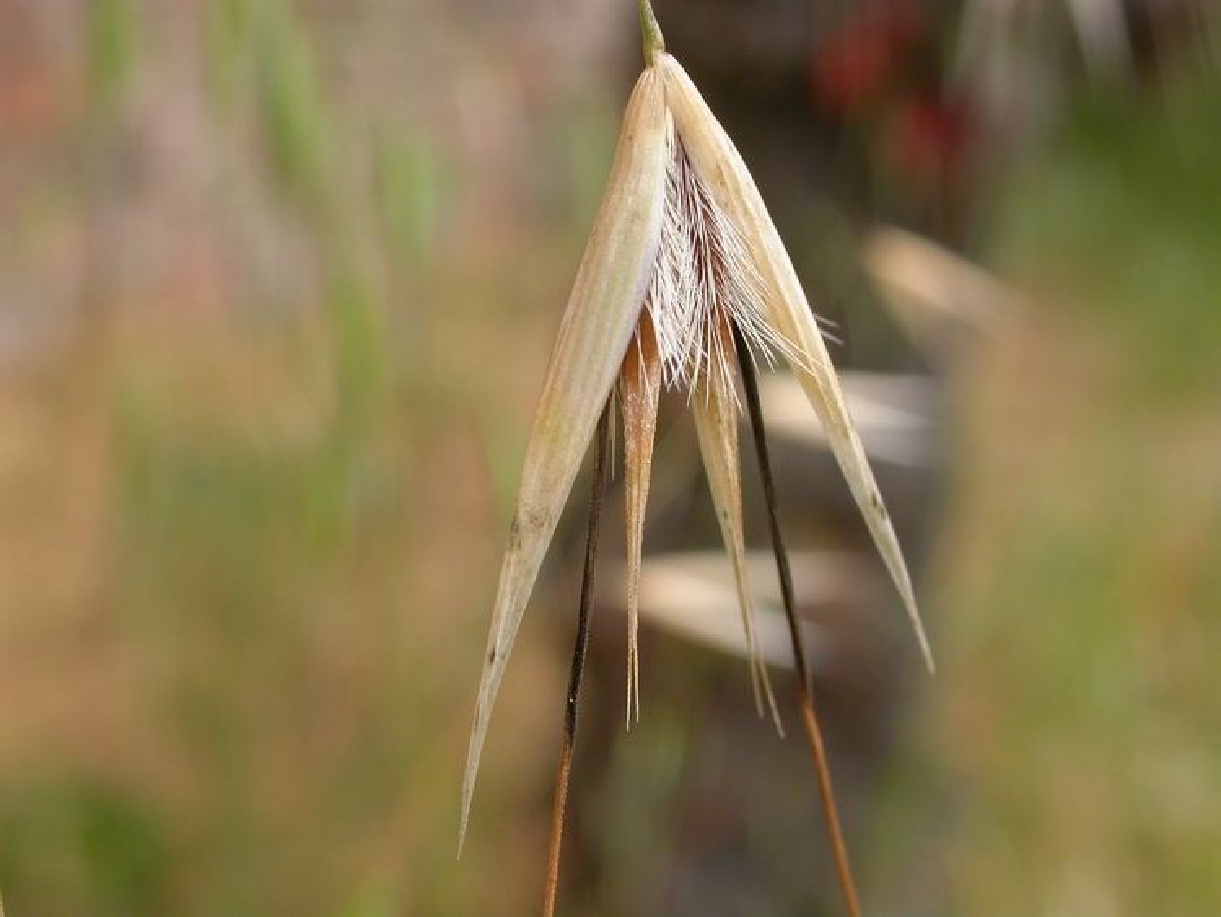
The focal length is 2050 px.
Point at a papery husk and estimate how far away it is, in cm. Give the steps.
Position in the image: (577, 375)
Edges: (459, 851), (655, 69)
Size in pixels = √((655 - 459)² + (851 - 69)²) = 806 px
True size ≈ 2.3 cm
Depth = focal length × true size / size in pixels = 2050 × 2.3 / 806 = 5.8 cm
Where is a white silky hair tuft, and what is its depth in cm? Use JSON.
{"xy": [707, 290], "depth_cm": 6.6}
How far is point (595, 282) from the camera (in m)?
0.06
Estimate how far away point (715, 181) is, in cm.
6.3
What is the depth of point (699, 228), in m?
0.07
